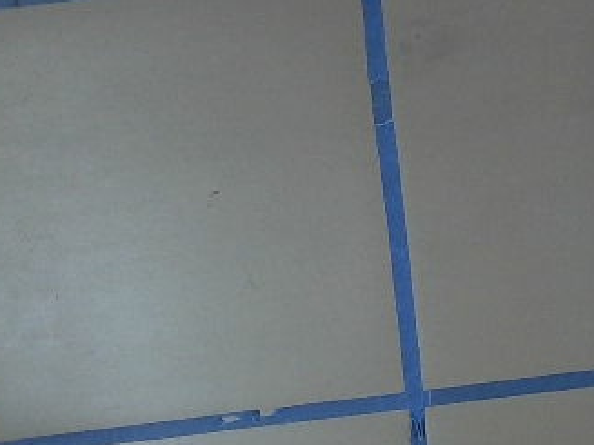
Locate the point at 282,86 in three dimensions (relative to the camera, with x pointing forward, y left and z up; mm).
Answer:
(448, 7, 70)

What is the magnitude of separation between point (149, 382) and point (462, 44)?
250mm

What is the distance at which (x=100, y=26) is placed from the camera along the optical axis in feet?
1.48

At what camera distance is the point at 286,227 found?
1.506 feet

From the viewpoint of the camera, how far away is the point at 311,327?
1.532 feet

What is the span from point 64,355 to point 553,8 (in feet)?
1.05

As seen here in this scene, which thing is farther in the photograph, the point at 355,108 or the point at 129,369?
the point at 129,369

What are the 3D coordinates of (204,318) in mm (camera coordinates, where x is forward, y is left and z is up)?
(471, 51, -53)

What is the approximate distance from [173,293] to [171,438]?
0.09 meters

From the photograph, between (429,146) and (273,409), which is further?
(273,409)

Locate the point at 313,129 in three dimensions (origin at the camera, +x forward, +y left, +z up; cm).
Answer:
(45.0, -0.9, 4.8)

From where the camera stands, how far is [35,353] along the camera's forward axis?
481 mm

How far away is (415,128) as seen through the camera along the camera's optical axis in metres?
0.45

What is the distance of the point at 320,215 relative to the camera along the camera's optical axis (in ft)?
1.50

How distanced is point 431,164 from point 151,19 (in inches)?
6.33

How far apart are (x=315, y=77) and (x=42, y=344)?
0.687 ft

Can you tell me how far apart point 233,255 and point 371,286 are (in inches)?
3.02

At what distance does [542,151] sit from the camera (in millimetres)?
442

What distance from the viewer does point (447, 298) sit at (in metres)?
0.46

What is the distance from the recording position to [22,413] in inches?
19.18
